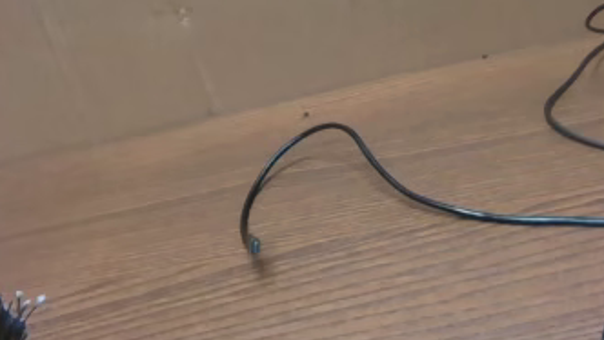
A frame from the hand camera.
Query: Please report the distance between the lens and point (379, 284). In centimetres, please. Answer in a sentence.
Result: Looking through the camera, point (379, 284) is about 37.1 centimetres away.
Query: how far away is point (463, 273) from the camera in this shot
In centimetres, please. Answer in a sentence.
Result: The z-distance from the camera to point (463, 273) is 35.8 centimetres.
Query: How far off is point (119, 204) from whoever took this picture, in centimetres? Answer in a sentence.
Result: Point (119, 204) lies at roughly 54.4 centimetres from the camera.
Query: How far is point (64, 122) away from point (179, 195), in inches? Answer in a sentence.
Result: The Euclidean distance from point (64, 122) to point (179, 195) measures 9.2 inches.
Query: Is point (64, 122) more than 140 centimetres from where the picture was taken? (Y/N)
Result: N
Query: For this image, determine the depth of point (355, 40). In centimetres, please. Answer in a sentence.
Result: Point (355, 40) lies at roughly 60.9 centimetres from the camera.
